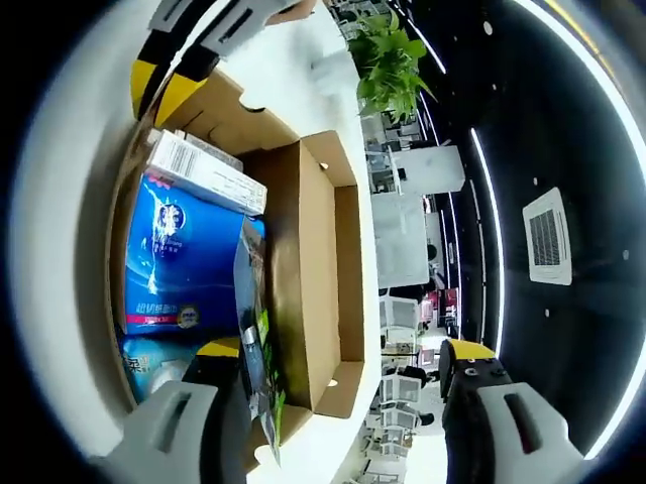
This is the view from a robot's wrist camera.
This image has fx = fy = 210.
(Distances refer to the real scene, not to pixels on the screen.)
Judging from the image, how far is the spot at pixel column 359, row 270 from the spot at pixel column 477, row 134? 4.193 meters.
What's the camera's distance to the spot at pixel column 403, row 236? 1.087 meters.
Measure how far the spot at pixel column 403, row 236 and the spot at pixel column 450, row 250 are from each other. 4.082 meters.
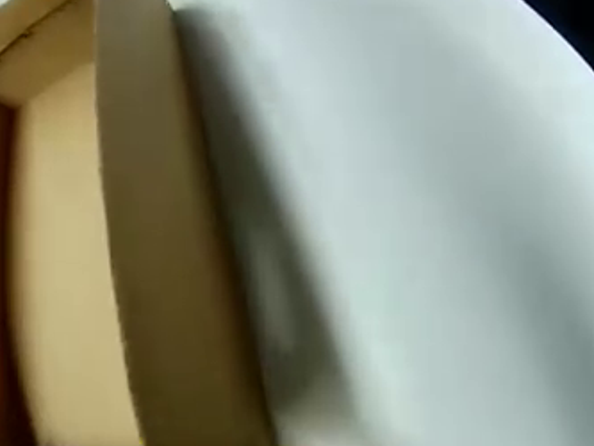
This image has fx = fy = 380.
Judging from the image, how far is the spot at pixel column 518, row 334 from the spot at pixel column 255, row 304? 0.108 meters.
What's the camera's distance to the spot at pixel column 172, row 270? 0.090 meters.
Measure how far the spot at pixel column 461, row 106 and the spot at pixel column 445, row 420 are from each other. 0.133 meters.
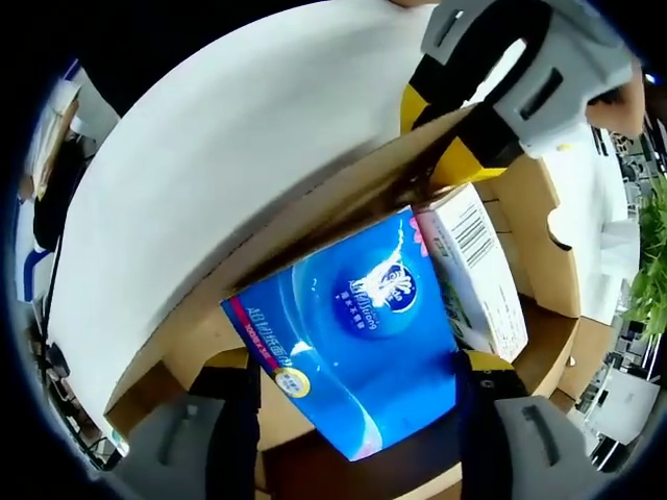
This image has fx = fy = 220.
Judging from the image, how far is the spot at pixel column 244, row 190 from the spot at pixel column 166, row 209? 0.069 meters.
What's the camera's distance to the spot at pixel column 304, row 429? 0.151 meters.
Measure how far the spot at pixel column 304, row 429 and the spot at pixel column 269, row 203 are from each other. 0.192 meters.
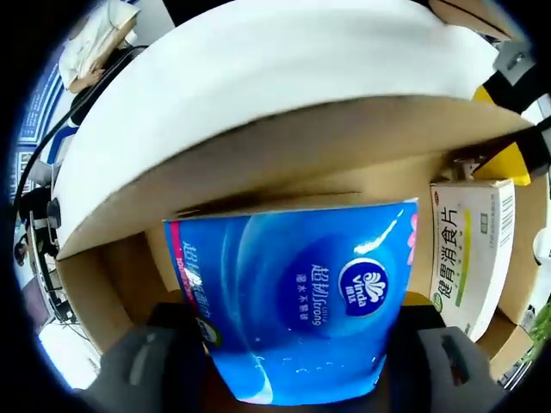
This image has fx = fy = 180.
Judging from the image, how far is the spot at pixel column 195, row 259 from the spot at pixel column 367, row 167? 0.107 meters.
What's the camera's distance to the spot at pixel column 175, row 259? 0.063 meters.
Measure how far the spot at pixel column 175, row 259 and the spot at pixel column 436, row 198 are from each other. 0.157 meters.
